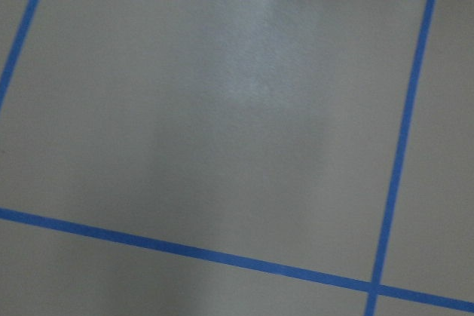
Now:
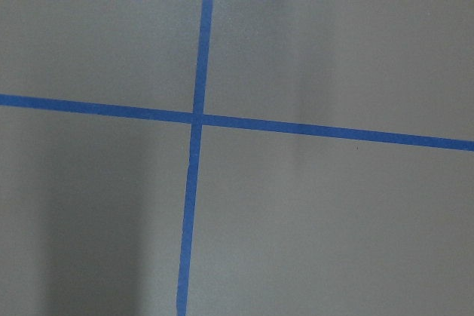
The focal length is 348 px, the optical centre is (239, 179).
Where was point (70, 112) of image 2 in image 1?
[271, 275]
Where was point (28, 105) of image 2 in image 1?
[234, 264]
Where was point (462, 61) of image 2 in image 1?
out of view
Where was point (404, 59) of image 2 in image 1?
out of view
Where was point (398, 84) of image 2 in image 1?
out of view
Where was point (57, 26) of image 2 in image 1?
[269, 194]
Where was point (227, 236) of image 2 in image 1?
out of view
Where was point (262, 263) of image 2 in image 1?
out of view
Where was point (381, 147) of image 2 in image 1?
out of view
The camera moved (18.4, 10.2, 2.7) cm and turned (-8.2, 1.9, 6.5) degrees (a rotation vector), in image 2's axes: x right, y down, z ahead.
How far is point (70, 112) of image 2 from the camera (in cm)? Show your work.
In image 1: (271, 275)
Lens distortion: small
Corrected for the turn = (271, 275) rotated by (8.2, -1.9, -6.5) degrees = (266, 220)
Shift in x = 266 - 70 = 196 px
Pixels from centre = 266 - 239 = 27 px
Depth = (focal length * move right - pixels from centre * move ahead) / shift = (348 * 18.4 - 27 * 2.7) / 196 = (6403.2 - 72.9) / 196 = 6330.3 / 196 = 32.3 cm
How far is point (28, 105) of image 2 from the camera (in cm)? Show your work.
In image 1: (234, 264)
Lens distortion: small
Corrected for the turn = (234, 264) rotated by (8.2, -1.9, -6.5) degrees = (229, 213)
Shift in x = 229 - 28 = 201 px
Pixels from centre = 229 - 239 = -10 px
Depth = (focal length * move right - pixels from centre * move ahead) / shift = (348 * 18.4 - (-10) * 2.7) / 201 = (6403.2 - (-27)) / 201 = 6430.2 / 201 = 32.0 cm
